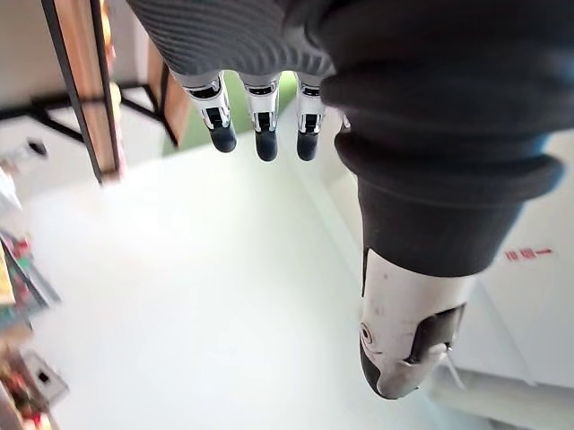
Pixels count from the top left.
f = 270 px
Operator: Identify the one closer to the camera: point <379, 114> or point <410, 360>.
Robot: Point <379, 114> is nearer the lens.
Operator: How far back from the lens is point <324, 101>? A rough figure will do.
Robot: Somewhere near 70 mm.
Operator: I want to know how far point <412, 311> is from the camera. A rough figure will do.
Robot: Point <412, 311> sits about 84 mm away.
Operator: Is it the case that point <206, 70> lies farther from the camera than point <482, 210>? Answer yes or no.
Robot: Yes
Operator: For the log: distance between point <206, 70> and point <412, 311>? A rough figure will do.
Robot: It comes to 103 mm.
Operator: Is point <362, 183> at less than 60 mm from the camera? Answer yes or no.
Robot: No
